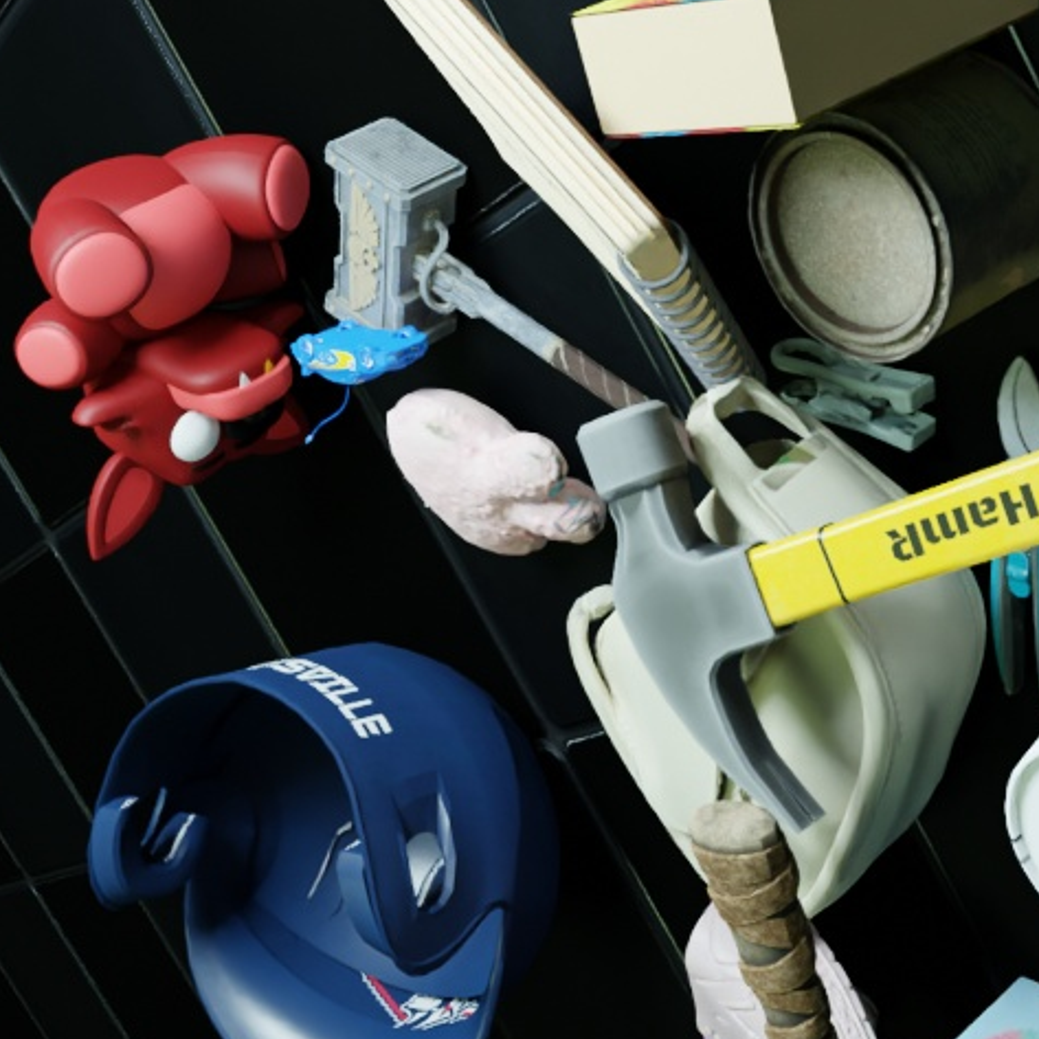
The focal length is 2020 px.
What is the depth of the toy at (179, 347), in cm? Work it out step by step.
Edges: (109, 157), (107, 556)
Actual size ≈ 20.5 cm
Size in the image = √((109 − 107)² + (556 − 157)²) = 399 px
Depth = focal length × actual size / size in the image = 2020 × 20.5 / 399 = 103.8 cm
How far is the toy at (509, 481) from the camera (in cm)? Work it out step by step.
Edges: (419, 389), (583, 544)
Actual size ≈ 10.9 cm
Size in the image = √((583 − 419)² + (544 − 389)²) = 226 px
Depth = focal length × actual size / size in the image = 2020 × 10.9 / 226 = 97.4 cm
